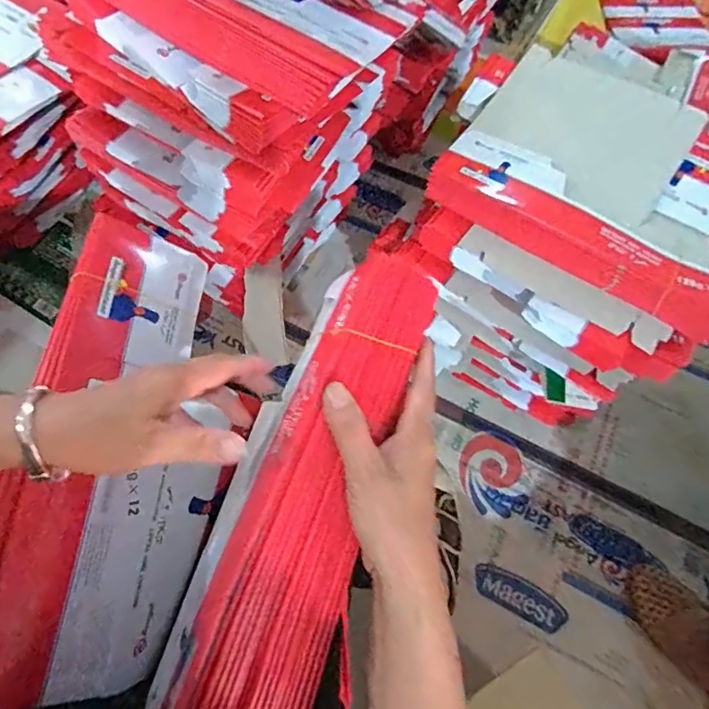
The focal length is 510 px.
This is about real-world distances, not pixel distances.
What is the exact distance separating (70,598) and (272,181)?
456mm

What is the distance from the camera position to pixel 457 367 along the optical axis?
847 mm

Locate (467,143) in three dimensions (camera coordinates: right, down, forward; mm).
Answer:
(142, -271, 643)

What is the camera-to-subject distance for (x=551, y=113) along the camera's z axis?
675 millimetres

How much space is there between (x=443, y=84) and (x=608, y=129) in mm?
532

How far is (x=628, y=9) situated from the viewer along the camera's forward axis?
4.590ft

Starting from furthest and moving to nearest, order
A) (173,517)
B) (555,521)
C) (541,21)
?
(541,21) > (555,521) > (173,517)

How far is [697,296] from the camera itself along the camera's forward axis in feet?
1.882

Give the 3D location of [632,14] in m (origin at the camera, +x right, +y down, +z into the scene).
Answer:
(0.747, -0.926, 1.387)

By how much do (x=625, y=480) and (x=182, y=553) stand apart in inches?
29.66

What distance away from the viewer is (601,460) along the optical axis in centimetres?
90.2

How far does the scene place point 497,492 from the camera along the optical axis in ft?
2.877

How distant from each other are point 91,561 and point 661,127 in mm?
795

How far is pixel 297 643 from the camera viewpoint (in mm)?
300

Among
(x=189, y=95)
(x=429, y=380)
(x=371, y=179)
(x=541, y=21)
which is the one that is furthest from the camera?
(x=541, y=21)

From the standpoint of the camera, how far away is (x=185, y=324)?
17.59 inches

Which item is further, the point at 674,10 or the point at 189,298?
the point at 674,10

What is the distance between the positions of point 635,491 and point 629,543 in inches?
3.24

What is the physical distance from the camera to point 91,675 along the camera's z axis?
1.156 feet

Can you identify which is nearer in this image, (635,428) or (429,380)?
(429,380)

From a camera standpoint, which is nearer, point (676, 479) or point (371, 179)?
point (676, 479)

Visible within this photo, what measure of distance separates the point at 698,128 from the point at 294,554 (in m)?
0.733

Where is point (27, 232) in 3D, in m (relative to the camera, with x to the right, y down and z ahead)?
(-0.673, -0.251, 0.966)
